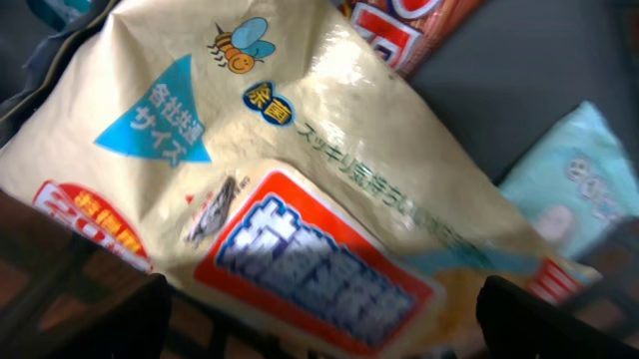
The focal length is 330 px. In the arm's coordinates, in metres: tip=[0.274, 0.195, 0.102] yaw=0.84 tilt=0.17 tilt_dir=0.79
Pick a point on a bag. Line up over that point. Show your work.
Bag: pixel (299, 179)
Spot straight below the gripper: (311, 256)
Offset right in the image ≈ -0.002 m
Offset up in the image ≈ 0.026 m
Image right, in the arm's axes = (cos(yaw), sin(yaw)) = (cos(0.84), sin(0.84)) = (0.667, 0.745)
Image up, in the arm's axes = (-sin(yaw), cos(yaw)) = (-0.745, 0.667)
Move = offset right × image right + offset up × image up = -0.002 × (0.667, 0.745) + 0.026 × (-0.745, 0.667) = (-0.021, 0.016) m
Goal = tip + move = (0.274, 0.195) + (-0.021, 0.016) = (0.253, 0.211) m
Distance to move = √((-0.021)² + 0.016²) = 0.026 m
Lined up before the move (within 0.02 m)? 0.026 ≥ 0.02, so no
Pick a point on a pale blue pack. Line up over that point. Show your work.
Pale blue pack: pixel (573, 189)
Spot straight below the gripper: (311, 256)
Offset right in the image ≈ 0.159 m
Offset up in the image ≈ -0.013 m (measured parallel to the ground, though from here the point appears above the landing spot)
Image right, in the arm's axes = (cos(yaw), sin(yaw)) = (cos(0.84), sin(0.84)) = (0.667, 0.745)
Image up, in the arm's axes = (-sin(yaw), cos(yaw)) = (-0.745, 0.667)
Move = offset right × image right + offset up × image up = 0.159 × (0.667, 0.745) + (-0.013) × (-0.745, 0.667) = (0.116, 0.110) m
Goal = tip + move = (0.274, 0.195) + (0.116, 0.110) = (0.390, 0.305) m
Distance to move = √(0.116² + 0.110²) = 0.160 m
Lined up before the move (within 0.02 m)? 0.160 ≥ 0.02, so no
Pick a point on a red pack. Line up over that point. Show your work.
Red pack: pixel (400, 20)
Spot straight below the gripper: (311, 256)
Offset right in the image ≈ 0.046 m
Offset up in the image ≈ 0.073 m
Image right, in the arm's axes = (cos(yaw), sin(yaw)) = (cos(0.84), sin(0.84)) = (0.667, 0.745)
Image up, in the arm's axes = (-sin(yaw), cos(yaw)) = (-0.745, 0.667)
Move = offset right × image right + offset up × image up = 0.046 × (0.667, 0.745) + 0.073 × (-0.745, 0.667) = (-0.024, 0.083) m
Goal = tip + move = (0.274, 0.195) + (-0.024, 0.083) = (0.250, 0.278) m
Distance to move = √((-0.024)² + 0.083²) = 0.086 m
Lined up before the move (within 0.02 m)? 0.086 ≥ 0.02, so no
